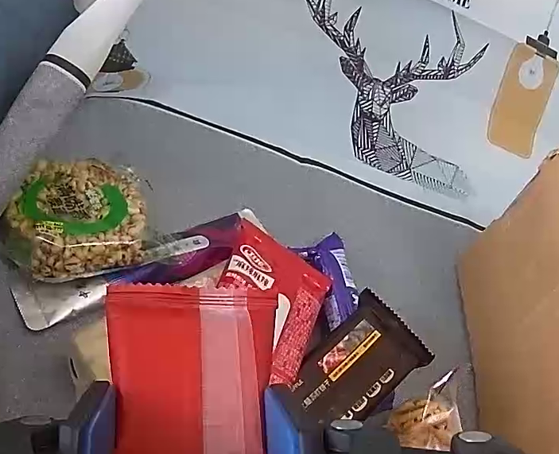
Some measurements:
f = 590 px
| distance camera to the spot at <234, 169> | 16.0 inches |
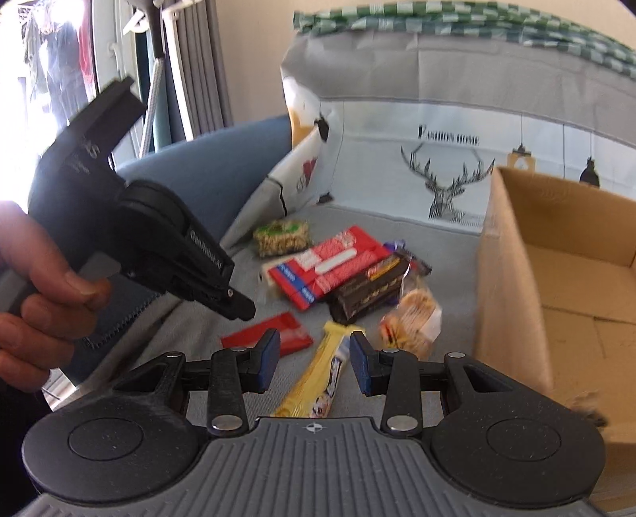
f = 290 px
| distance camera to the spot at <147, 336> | 10.3 inches |
